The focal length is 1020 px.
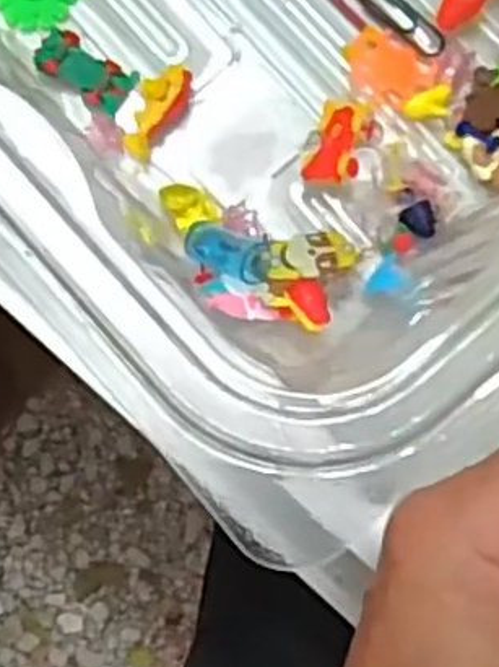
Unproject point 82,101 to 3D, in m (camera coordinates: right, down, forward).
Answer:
(-0.057, -0.078, 0.343)

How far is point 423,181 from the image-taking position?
1.077ft

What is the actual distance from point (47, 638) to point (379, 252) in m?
0.791

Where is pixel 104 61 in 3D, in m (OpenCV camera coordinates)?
(-0.049, -0.092, 0.344)

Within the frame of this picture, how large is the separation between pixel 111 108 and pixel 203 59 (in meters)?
0.036

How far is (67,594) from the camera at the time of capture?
3.348ft

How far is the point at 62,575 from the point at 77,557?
0.88 inches

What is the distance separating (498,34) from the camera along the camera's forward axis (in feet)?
1.124

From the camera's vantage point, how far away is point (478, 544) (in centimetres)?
23.7

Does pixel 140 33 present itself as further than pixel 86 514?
No

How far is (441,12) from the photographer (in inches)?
13.24

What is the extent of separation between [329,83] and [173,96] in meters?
0.053

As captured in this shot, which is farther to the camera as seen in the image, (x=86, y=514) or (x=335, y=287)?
(x=86, y=514)

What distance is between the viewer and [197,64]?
34.6cm

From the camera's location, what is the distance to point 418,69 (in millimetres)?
344

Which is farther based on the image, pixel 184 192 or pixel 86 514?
pixel 86 514

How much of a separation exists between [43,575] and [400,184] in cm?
78.9

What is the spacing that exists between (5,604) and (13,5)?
78.2 cm

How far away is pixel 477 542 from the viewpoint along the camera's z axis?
0.779 ft

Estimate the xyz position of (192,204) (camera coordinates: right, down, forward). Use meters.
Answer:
(-0.019, -0.043, 0.340)

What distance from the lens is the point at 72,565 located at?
40.30 inches
